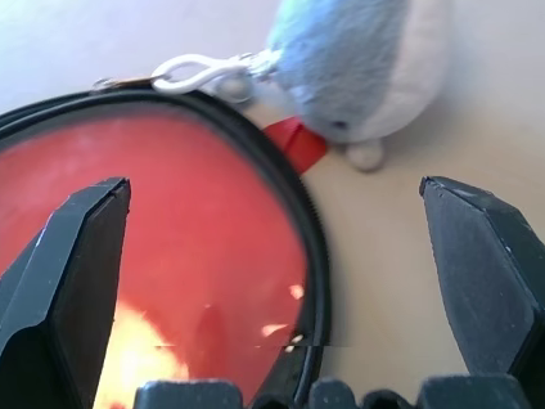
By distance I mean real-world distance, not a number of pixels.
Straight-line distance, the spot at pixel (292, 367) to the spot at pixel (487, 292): 4.1 inches.
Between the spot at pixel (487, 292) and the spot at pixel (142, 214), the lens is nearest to the spot at pixel (487, 292).
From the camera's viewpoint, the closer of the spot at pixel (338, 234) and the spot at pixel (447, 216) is the spot at pixel (447, 216).
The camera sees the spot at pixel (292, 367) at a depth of 7.1 inches.
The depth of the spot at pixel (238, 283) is 7.7 inches.
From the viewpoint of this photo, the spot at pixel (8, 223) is 8.2 inches away.
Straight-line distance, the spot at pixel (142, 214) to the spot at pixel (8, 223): 2.3 inches.
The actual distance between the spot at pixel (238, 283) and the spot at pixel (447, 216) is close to 4.0 inches.
